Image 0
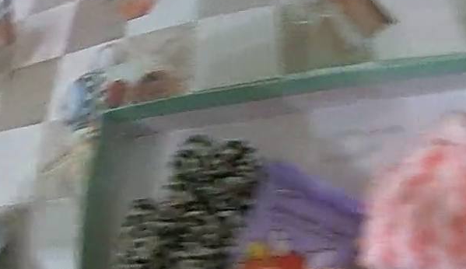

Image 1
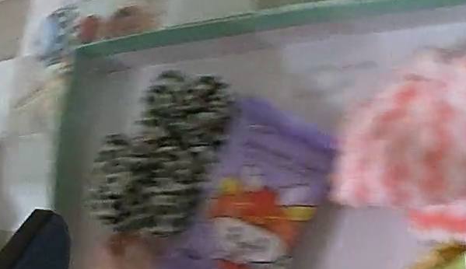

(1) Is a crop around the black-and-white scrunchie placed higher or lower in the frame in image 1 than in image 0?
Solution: higher
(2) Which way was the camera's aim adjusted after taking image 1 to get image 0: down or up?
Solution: up
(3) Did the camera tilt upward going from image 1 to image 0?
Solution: yes
